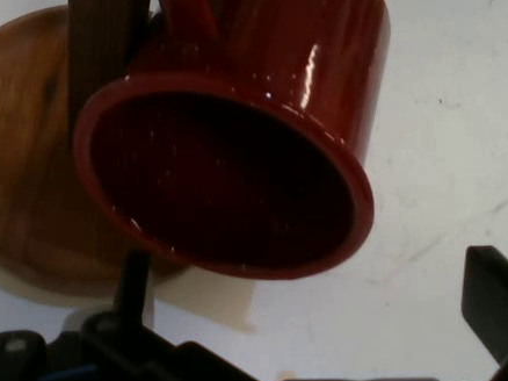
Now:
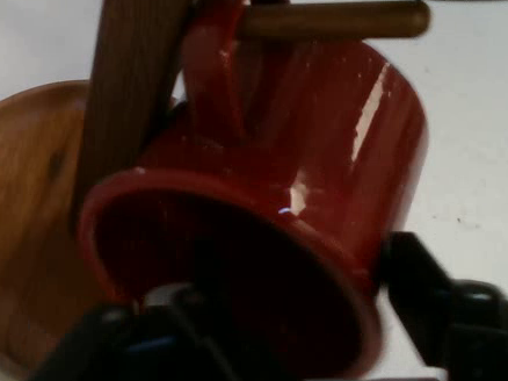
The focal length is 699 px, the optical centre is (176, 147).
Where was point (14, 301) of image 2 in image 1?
[27, 219]
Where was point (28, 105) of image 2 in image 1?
[16, 36]
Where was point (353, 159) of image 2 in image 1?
[321, 45]
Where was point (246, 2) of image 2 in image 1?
out of view
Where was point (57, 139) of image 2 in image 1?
[48, 67]
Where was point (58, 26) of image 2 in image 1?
out of view
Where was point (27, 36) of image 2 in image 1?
out of view
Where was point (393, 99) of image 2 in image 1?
out of view
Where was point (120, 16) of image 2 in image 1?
out of view
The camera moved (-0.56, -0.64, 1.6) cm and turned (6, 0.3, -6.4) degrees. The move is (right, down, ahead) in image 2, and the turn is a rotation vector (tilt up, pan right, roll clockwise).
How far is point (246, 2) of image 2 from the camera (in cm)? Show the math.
In image 1: out of view, so can't triangulate
Depth ≈ 19.0 cm
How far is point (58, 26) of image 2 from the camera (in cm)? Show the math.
In image 1: out of view, so can't triangulate
Depth ≈ 38.4 cm
